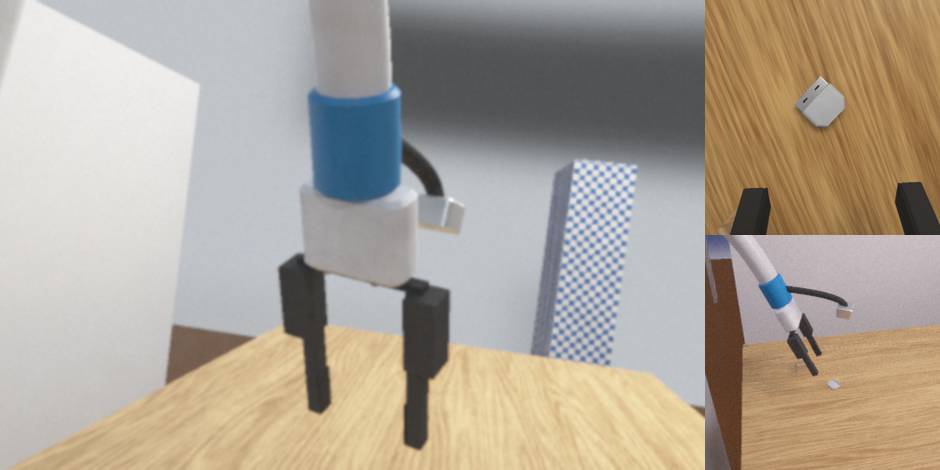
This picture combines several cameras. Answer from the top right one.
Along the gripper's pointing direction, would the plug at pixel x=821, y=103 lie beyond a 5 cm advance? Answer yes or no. Yes
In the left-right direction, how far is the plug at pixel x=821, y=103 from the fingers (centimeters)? Left by 0.5 cm
